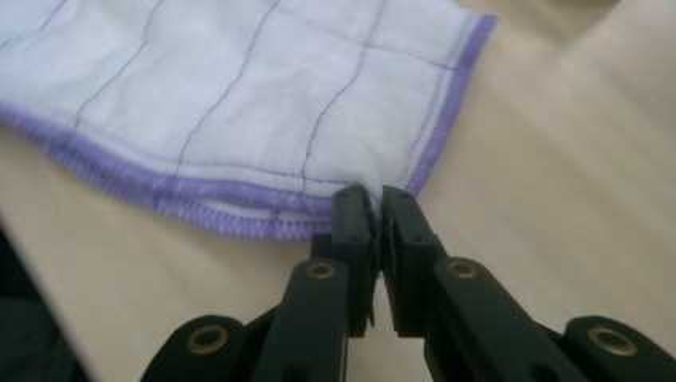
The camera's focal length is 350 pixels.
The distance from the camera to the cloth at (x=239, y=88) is 15.4 cm.
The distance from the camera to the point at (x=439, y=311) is 6.6 cm.
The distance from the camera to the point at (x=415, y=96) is 15.4 cm.
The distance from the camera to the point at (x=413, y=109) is 15.1 cm.
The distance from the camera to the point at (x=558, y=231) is 13.7 cm.
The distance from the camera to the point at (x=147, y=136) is 13.8 cm.
